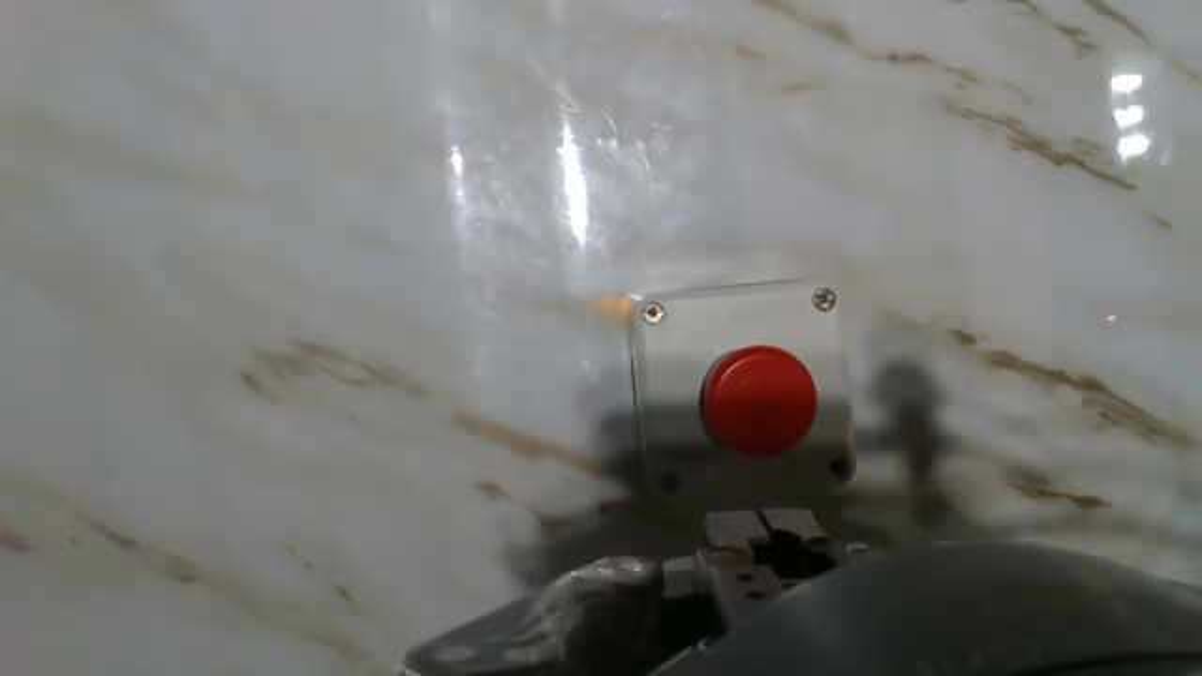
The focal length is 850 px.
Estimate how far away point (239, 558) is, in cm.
35.8
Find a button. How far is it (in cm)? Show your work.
Location: (759, 399)
Edge pixels: (701, 400), (817, 400)
Apparent span = 817 - 701 = 116 px
Physical span ≈ 3.6 cm
Depth = focal length · physical span / apparent span = 850 · 3.6 / 116 = 26.4 cm
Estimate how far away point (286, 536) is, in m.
0.36
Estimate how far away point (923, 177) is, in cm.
35.6
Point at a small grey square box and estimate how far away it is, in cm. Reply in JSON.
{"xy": [669, 393], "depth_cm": 29.0}
